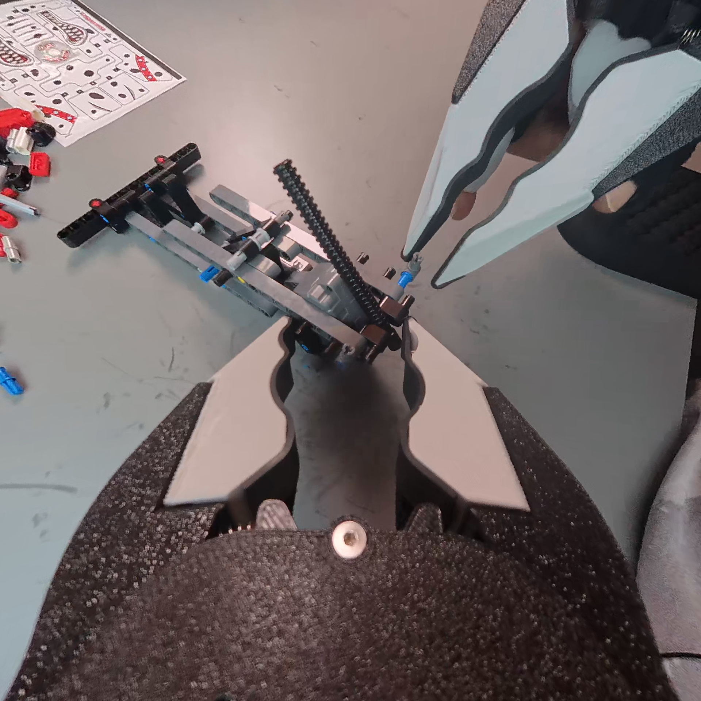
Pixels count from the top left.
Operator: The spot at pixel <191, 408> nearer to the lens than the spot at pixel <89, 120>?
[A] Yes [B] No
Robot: [A] Yes
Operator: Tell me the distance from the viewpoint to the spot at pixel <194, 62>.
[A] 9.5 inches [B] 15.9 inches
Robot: [A] 9.5 inches
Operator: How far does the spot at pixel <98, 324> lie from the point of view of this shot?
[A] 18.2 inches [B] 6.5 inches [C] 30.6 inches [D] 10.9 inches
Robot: [B] 6.5 inches
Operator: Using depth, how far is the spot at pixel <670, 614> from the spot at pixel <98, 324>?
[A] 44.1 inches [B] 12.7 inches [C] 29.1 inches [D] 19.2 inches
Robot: [B] 12.7 inches
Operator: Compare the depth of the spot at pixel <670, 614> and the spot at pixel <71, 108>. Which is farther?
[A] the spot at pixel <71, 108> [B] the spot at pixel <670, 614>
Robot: [A] the spot at pixel <71, 108>
